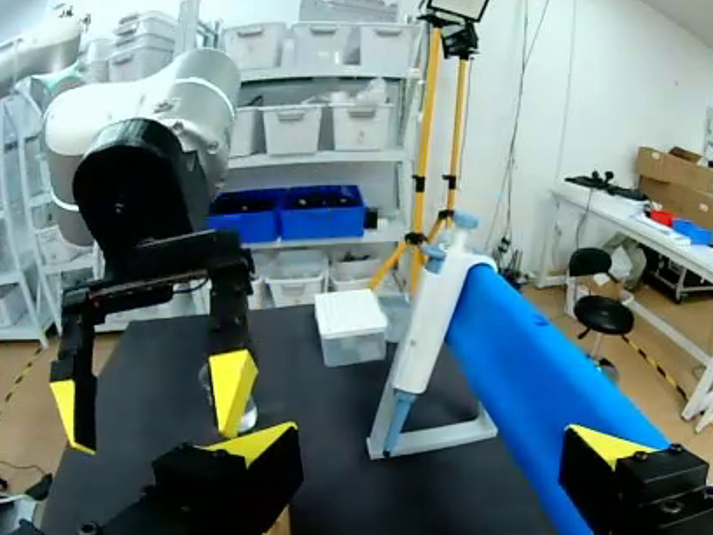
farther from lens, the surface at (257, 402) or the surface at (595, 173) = surface at (595, 173)
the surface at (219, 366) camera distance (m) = 0.16
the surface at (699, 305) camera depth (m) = 2.11
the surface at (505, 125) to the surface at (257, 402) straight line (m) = 2.41
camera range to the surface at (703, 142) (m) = 2.39
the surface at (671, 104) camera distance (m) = 2.23
